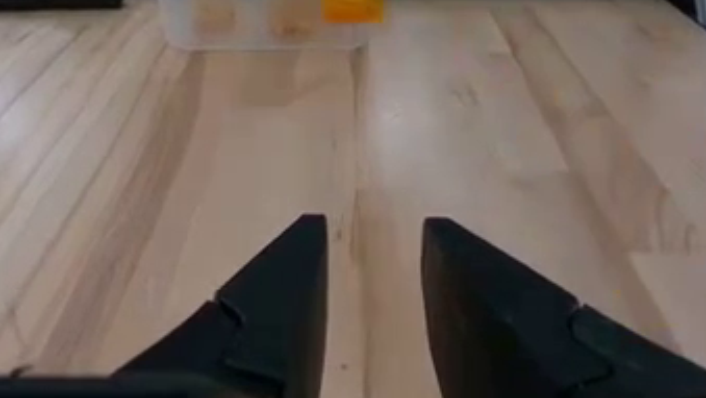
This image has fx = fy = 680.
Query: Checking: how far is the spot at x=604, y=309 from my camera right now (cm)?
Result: Roughly 32.9 cm.
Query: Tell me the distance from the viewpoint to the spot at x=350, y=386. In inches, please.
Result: About 11.3 in from the camera.
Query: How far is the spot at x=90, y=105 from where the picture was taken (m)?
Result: Estimated at 0.491 m.
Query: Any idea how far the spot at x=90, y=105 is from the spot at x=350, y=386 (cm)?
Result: That's roughly 31.8 cm.
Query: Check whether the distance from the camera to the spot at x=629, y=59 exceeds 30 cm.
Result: Yes.
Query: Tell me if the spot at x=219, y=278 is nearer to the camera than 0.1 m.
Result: No.
